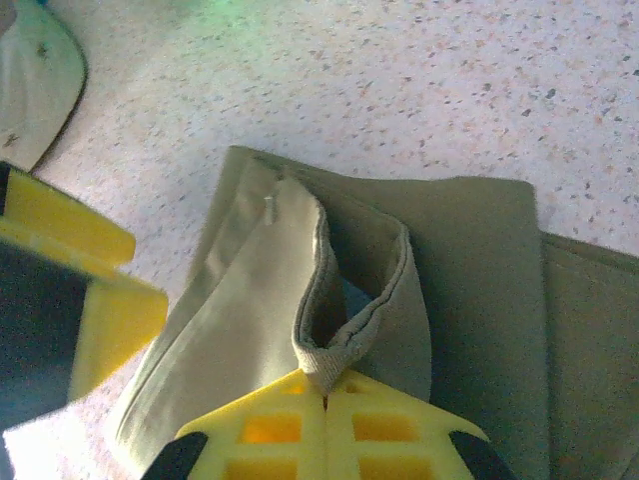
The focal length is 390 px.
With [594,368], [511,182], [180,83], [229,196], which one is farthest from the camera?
[180,83]

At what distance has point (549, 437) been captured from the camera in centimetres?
14.3

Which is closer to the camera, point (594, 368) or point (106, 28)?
point (594, 368)

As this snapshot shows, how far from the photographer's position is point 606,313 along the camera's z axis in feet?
0.470

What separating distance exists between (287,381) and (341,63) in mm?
188

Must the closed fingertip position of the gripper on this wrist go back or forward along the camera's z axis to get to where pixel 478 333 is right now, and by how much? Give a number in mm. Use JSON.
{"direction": "forward", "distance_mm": 61}

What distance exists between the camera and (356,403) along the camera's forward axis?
0.072m

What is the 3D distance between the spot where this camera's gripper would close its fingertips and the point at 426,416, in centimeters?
3.1

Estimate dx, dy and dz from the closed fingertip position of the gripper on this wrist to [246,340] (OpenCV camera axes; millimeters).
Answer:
(-37, 11, 92)

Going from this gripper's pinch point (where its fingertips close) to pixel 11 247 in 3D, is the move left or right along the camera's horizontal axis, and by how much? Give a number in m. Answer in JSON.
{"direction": "left", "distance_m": 0.073}

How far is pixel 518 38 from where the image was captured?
0.578 feet

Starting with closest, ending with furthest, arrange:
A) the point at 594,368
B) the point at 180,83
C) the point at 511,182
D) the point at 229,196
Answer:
the point at 594,368
the point at 511,182
the point at 229,196
the point at 180,83

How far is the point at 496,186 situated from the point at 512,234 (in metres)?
0.022

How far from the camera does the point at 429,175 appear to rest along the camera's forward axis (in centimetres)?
18.6

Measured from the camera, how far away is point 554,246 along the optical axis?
156 millimetres

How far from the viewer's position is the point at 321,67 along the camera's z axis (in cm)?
22.4

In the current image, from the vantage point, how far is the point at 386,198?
0.184m

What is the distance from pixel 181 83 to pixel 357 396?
27.0 cm

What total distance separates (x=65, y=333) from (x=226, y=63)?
0.216 meters

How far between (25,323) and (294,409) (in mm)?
71

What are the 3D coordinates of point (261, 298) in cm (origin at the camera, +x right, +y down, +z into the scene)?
(-2.9, 2.6, 18.7)

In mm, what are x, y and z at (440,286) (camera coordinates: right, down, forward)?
(50, 18, 162)

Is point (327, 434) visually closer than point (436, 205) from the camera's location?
Yes

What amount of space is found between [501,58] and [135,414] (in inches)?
9.83

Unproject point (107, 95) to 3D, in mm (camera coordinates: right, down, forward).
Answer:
(-175, -122, 318)

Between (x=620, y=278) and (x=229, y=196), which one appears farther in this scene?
(x=229, y=196)

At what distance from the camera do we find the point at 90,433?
0.887 ft
